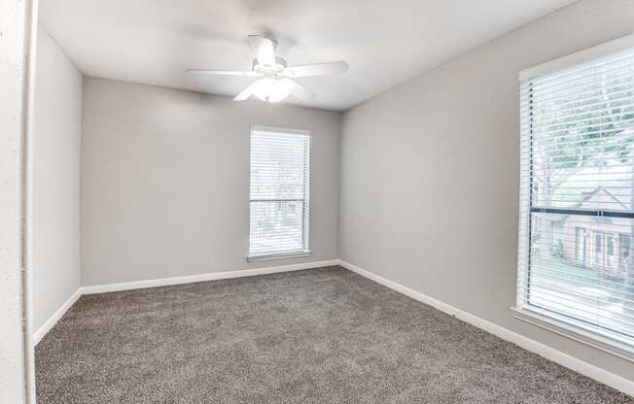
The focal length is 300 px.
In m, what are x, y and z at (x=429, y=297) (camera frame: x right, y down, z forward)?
(1.19, 1.02, 3.22)

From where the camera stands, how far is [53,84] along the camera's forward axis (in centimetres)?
267

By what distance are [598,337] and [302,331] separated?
2.05 metres

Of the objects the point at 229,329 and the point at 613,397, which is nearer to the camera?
the point at 613,397

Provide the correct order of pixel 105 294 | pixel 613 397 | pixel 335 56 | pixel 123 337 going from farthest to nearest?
1. pixel 105 294
2. pixel 335 56
3. pixel 123 337
4. pixel 613 397

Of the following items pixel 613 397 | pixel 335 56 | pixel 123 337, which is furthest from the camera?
pixel 335 56

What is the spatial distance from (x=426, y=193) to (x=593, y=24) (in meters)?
1.80

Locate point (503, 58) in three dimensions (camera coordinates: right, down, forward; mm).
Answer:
(1527, -1176, 2492)

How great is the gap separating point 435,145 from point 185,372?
9.69 feet

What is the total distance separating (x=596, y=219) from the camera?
1.99m

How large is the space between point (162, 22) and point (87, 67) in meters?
1.46

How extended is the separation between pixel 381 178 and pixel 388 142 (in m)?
0.47

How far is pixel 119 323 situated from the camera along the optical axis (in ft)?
8.92

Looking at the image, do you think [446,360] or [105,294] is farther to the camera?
[105,294]

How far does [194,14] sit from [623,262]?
3.30 m

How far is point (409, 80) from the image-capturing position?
3457 millimetres

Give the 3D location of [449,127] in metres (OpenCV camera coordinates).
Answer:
(1.31, -0.73, 3.00)

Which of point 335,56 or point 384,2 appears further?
point 335,56

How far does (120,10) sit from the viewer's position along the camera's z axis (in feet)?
7.25

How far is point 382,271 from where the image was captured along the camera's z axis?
12.9 feet

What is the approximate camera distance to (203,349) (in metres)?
2.31

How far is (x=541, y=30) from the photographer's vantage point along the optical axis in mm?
2240

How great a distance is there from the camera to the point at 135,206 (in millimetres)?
3654
